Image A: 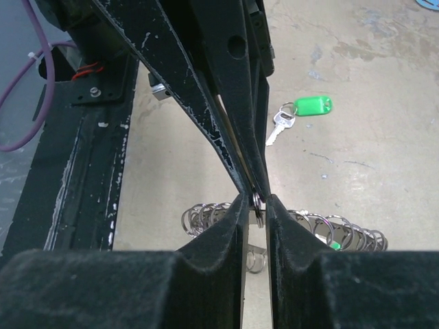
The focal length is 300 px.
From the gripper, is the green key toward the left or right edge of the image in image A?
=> right
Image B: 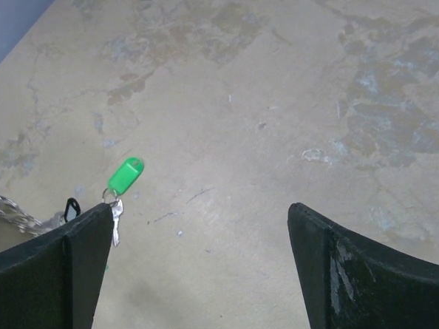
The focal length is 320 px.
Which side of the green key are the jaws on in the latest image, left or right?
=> right
